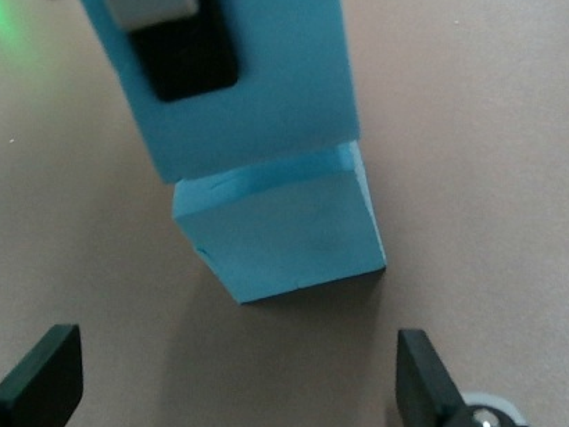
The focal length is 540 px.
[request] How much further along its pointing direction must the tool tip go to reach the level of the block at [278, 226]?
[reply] Looks like 2.4 centimetres.
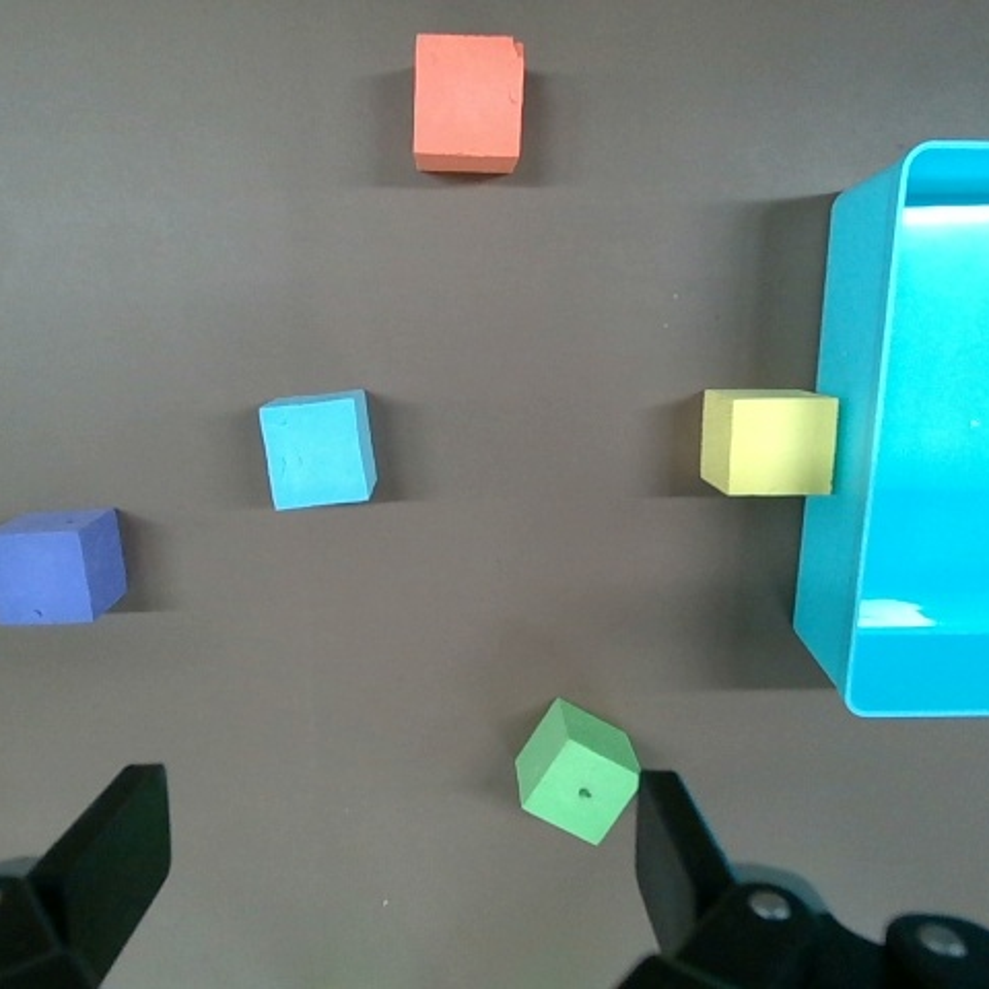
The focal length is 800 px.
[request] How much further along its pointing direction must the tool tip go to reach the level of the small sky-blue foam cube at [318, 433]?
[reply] Looks like 32.1 centimetres.
